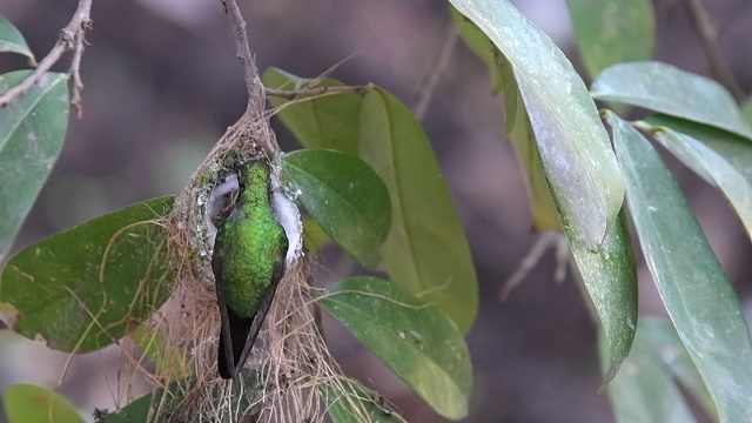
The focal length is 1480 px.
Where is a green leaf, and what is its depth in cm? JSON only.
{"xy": [418, 210], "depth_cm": 56.1}
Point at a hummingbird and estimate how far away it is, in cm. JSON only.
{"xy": [247, 267], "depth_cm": 46.2}
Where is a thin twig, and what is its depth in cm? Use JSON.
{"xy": [314, 92], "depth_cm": 48.4}
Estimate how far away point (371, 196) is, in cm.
50.9
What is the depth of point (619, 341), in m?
0.42
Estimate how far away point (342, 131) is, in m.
0.57
